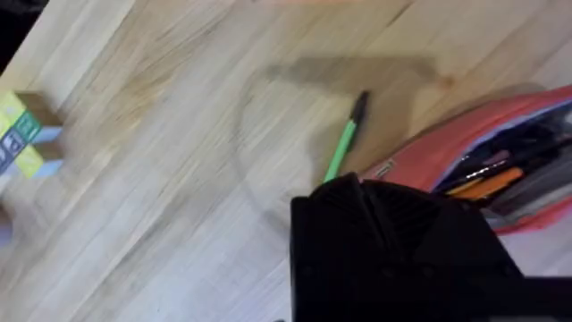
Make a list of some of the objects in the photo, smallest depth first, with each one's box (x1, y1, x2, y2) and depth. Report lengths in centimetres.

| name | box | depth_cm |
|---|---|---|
| red pencil case | [362, 86, 572, 234] | 26.3 |
| orange pen | [453, 167, 524, 200] | 30.3 |
| green pen | [324, 91, 370, 182] | 34.6 |
| small colorful box | [0, 91, 62, 178] | 38.2 |

